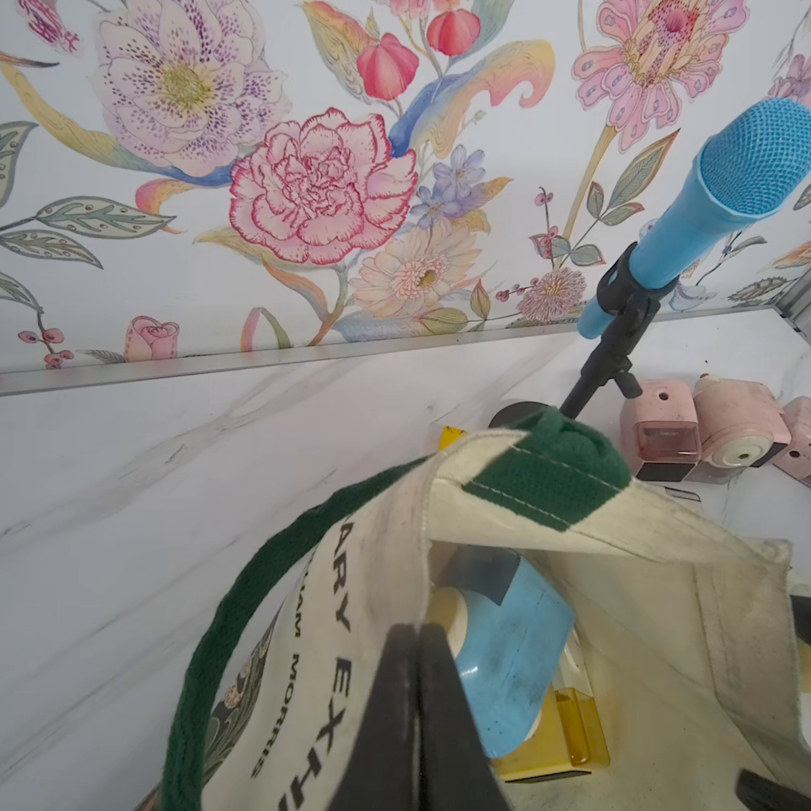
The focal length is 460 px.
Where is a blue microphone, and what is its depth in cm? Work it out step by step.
Position in the image: (752, 164)
Endpoints: (695, 160), (746, 225)
Apparent size = √((746 - 695)² + (225 - 160)²) = 83 px
Physical size ≈ 4.0 cm
Depth = focal length × physical size / apparent size = 460 × 4.0 / 83 = 22.2 cm
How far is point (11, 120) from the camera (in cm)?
28.6
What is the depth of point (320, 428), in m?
0.423
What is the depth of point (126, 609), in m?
0.312
